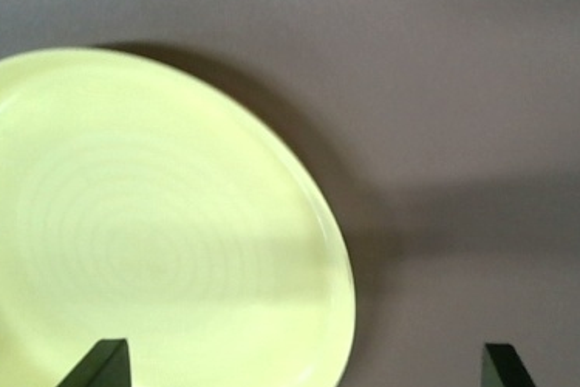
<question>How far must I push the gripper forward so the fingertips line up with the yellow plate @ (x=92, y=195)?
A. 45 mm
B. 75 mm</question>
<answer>B. 75 mm</answer>
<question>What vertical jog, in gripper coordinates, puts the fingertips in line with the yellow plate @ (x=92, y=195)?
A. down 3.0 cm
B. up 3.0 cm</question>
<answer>B. up 3.0 cm</answer>
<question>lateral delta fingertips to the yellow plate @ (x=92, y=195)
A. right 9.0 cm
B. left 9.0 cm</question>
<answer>B. left 9.0 cm</answer>
